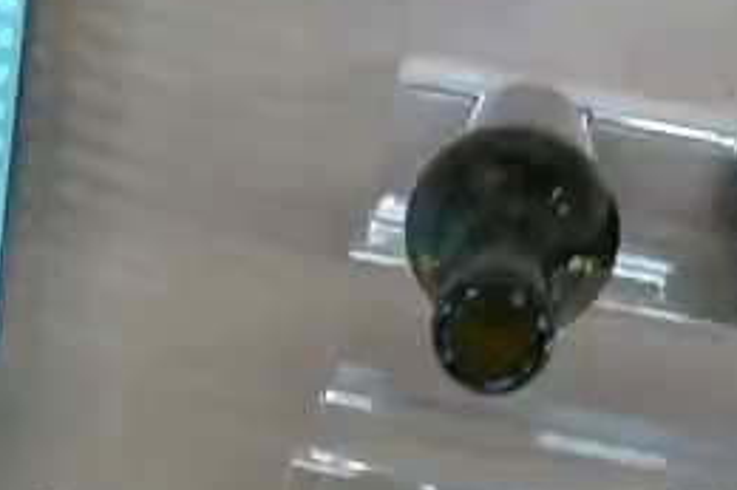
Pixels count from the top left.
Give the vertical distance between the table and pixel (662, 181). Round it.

0.00 metres

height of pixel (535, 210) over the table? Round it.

0.26 metres

